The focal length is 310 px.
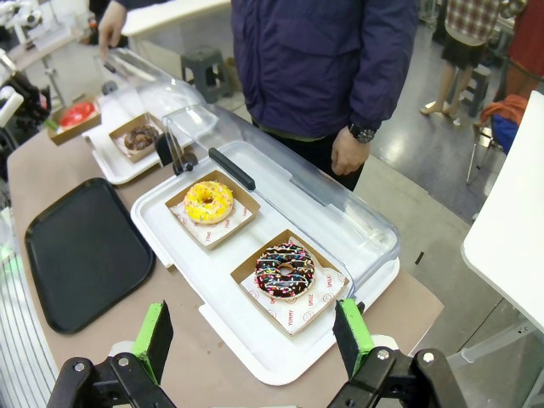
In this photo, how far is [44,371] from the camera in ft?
1.677

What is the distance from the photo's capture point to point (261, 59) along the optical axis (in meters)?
0.624

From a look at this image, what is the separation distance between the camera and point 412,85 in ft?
7.974

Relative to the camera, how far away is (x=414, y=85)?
8.004 feet

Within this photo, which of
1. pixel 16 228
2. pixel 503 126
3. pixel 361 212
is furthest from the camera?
pixel 503 126

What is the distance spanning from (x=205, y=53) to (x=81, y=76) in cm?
153.4

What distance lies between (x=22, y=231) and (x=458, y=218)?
1.935 m

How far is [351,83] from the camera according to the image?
0.599 meters

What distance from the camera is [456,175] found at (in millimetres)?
1753

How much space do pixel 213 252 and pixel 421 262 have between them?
3.937 feet

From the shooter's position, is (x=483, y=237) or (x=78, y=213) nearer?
(x=483, y=237)

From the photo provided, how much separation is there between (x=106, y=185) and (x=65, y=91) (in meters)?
2.755

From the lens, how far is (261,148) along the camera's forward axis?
470mm

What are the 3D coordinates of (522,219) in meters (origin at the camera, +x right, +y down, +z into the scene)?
(0.588, 0.023, 0.555)

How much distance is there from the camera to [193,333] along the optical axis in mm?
454

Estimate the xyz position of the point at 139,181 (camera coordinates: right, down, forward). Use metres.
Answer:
(-0.307, -0.066, 0.666)

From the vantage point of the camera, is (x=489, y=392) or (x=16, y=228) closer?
(x=16, y=228)
